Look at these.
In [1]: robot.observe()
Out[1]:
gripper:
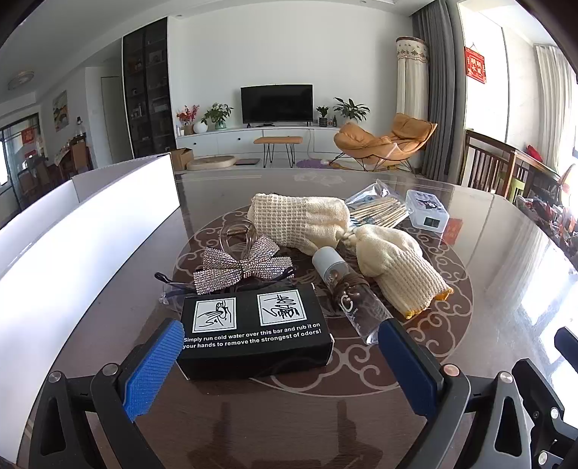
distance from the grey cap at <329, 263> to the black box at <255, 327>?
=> 0.098 m
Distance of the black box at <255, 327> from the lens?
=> 0.140 m
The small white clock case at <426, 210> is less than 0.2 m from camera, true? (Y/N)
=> N
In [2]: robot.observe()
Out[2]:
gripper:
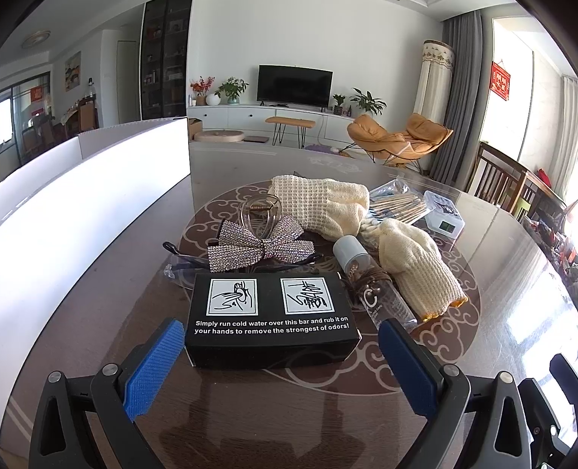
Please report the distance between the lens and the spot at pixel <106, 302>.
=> 0.149 m
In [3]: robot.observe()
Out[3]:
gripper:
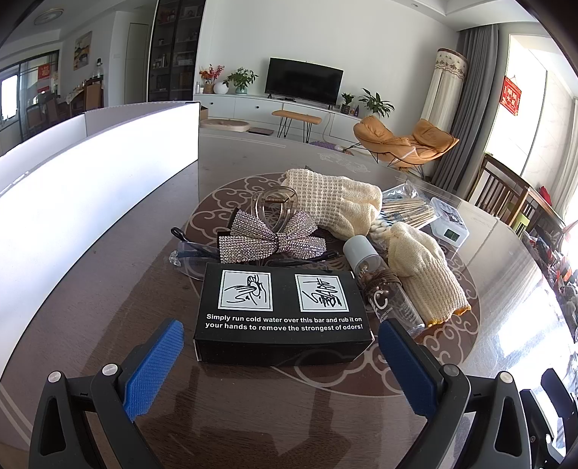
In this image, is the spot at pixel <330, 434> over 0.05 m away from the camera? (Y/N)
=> Y
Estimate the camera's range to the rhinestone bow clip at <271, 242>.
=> 0.169 m
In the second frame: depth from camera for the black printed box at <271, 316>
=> 0.128 m
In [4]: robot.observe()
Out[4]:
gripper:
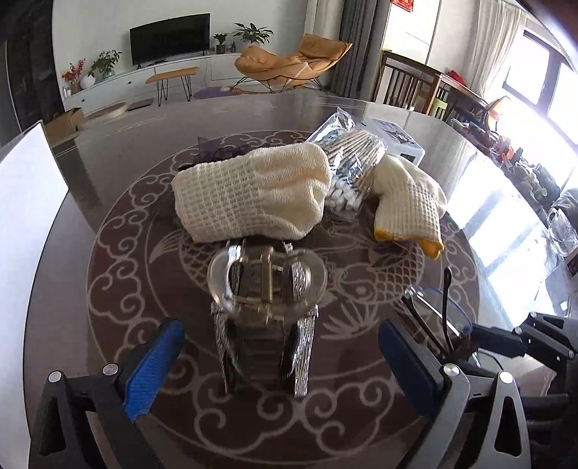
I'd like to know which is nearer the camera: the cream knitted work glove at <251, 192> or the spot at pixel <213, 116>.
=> the cream knitted work glove at <251, 192>
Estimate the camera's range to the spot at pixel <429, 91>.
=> 1.441 m
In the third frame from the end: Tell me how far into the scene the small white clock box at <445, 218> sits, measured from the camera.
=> 0.291 m
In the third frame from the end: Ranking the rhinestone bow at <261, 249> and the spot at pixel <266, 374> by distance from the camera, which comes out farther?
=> the rhinestone bow at <261, 249>
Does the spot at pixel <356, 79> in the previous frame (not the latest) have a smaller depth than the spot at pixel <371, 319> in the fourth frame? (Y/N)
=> N
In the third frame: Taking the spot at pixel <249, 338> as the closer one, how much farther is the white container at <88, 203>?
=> 0.046 m
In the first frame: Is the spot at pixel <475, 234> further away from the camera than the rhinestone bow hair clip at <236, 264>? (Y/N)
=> Y
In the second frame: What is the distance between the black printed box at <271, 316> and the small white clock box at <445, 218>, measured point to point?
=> 0.304 m
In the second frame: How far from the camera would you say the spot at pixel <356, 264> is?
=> 0.189 m
